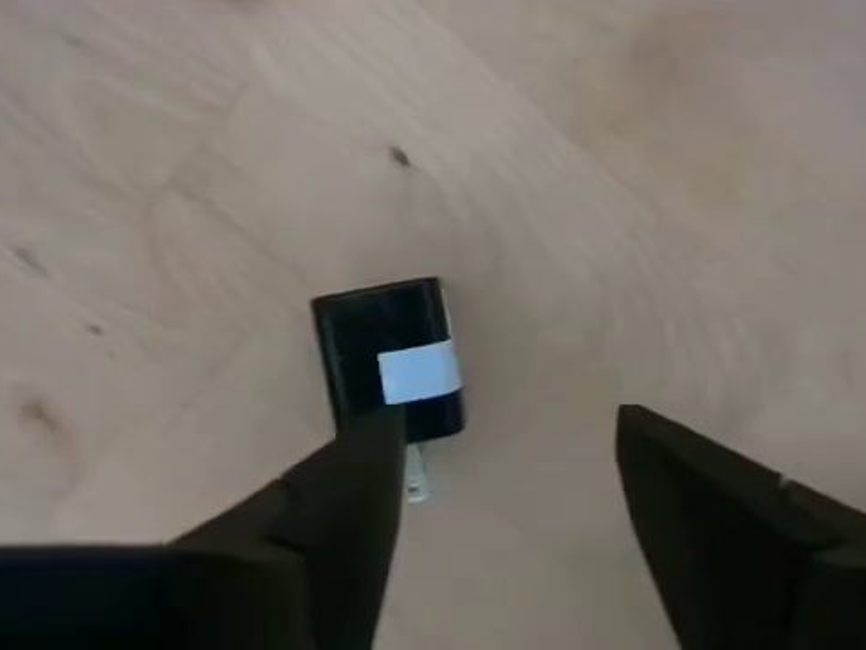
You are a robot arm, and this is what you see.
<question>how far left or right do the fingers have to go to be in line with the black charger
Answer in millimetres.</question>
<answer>25 mm to the left</answer>
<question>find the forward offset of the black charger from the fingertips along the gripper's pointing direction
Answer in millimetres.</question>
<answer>approx. 30 mm</answer>
